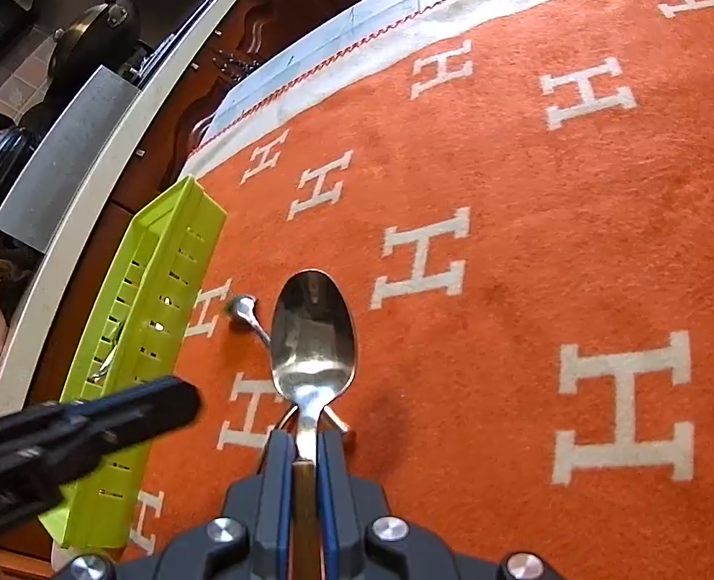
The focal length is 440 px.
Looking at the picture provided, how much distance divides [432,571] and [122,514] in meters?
0.26

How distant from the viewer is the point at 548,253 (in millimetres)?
156

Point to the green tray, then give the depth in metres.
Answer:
(157,301), 0.288 metres

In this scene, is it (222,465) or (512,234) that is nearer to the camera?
(512,234)

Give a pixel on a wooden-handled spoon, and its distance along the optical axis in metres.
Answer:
[314, 337], 0.136 metres

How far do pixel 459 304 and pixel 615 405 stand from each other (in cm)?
7.4

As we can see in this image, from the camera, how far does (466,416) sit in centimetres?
14.5

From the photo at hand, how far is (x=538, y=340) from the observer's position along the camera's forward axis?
0.467 feet

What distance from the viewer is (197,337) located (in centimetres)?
29.0

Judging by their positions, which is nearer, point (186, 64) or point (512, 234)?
point (512, 234)

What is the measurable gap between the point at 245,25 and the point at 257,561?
1014mm

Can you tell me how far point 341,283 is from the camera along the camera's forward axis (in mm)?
221

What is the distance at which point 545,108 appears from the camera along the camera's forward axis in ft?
0.62

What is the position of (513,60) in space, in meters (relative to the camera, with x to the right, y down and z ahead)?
(0.094, -0.133, 0.219)

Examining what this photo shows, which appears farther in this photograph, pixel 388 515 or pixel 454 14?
pixel 454 14

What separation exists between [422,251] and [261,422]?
4.46 inches

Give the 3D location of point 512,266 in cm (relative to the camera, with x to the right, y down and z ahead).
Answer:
(6.0, -1.0, 16.3)

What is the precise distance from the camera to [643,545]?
3.44 inches

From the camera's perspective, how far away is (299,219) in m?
0.28
